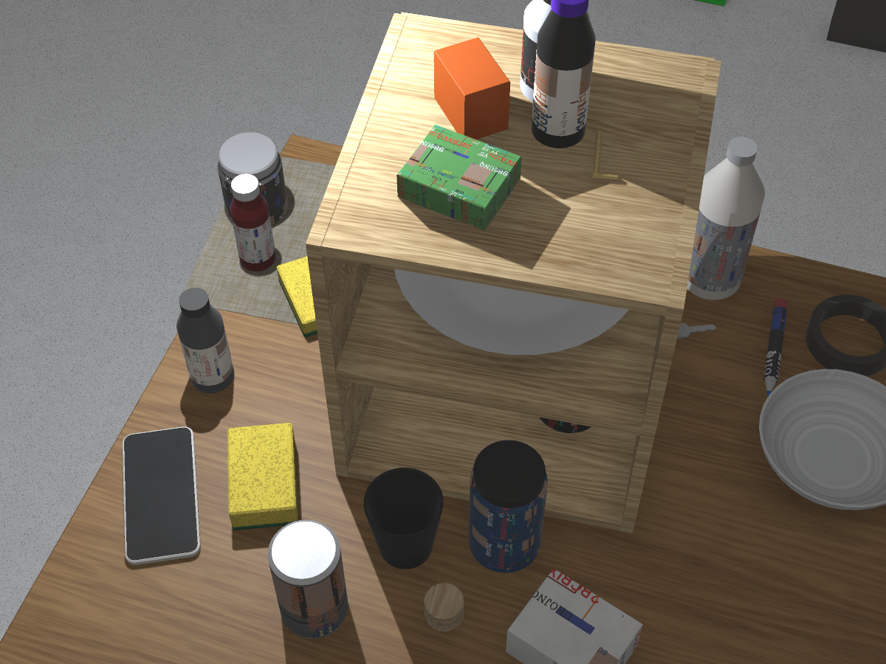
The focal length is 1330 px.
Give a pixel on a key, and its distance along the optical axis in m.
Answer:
[693,329], 1.500 m

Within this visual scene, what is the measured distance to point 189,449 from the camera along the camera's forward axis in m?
1.400

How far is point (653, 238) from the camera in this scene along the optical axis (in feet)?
3.599

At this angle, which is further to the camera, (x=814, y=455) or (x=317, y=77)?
(x=317, y=77)

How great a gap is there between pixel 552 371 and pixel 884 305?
502mm

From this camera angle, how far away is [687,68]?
1222mm

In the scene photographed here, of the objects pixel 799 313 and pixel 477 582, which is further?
pixel 799 313

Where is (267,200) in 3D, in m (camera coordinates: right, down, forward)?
(-0.206, -0.155, 1.558)

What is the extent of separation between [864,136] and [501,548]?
5.380ft

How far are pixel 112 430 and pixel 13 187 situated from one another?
614mm

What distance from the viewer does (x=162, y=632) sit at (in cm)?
128.4

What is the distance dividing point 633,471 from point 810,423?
0.893 feet

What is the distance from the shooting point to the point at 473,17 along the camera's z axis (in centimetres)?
281.8

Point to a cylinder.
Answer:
[444, 606]

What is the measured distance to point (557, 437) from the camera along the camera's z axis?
1.400 m

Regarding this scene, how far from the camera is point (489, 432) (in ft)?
4.608

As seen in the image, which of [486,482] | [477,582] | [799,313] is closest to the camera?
[486,482]

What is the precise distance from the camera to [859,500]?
1.354 metres

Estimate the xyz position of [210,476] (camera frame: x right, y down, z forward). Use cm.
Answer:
(-24.3, 15.1, 139.0)
